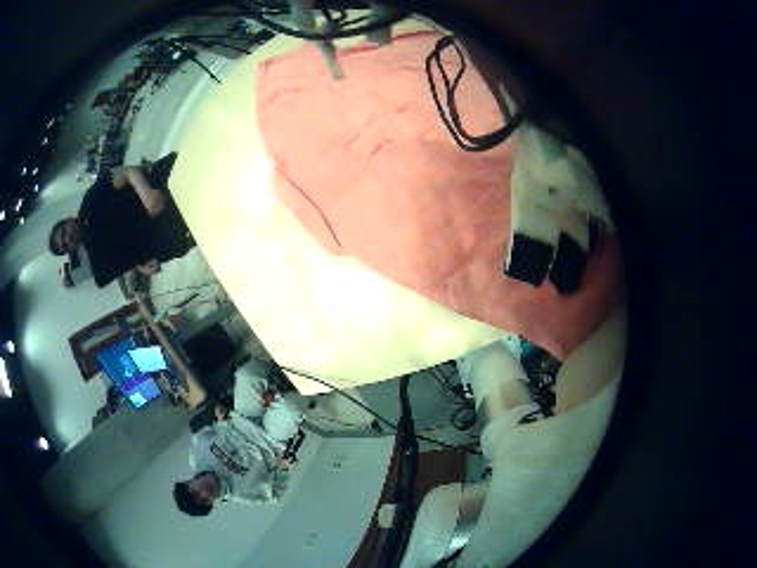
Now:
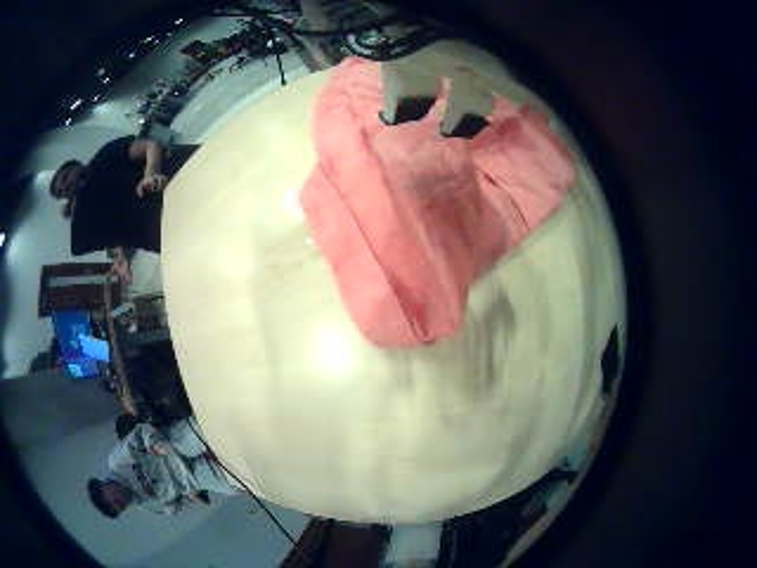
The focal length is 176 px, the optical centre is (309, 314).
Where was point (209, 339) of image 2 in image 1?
[249, 244]
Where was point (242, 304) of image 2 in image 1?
[264, 198]
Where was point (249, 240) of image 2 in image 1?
[254, 161]
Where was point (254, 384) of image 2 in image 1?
[292, 249]
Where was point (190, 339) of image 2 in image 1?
[234, 259]
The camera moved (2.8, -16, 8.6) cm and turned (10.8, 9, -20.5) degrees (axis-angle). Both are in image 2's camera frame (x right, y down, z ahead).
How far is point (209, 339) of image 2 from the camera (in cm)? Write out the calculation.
In image 1: (249, 244)
Lens distortion: too large to triangulate
Estimated depth ≈ 24.7 cm
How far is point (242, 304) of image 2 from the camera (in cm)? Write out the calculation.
In image 1: (264, 198)
Lens distortion: too large to triangulate
Estimated depth ≈ 21.0 cm
